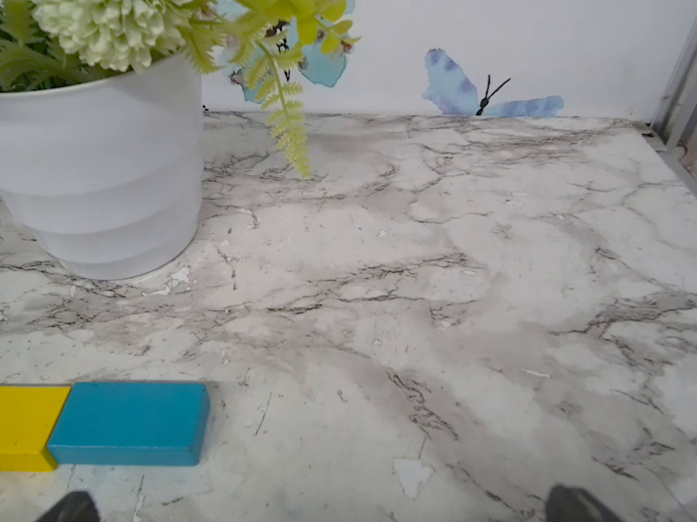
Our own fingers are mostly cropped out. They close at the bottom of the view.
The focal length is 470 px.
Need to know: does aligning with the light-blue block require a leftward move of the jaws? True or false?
true

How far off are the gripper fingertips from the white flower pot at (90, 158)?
Estimated at 178 millimeters.

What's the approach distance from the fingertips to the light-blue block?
The light-blue block: 82 millimeters.

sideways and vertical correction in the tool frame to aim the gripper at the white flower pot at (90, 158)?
Go 102 millimeters to the left and 30 millimeters up.

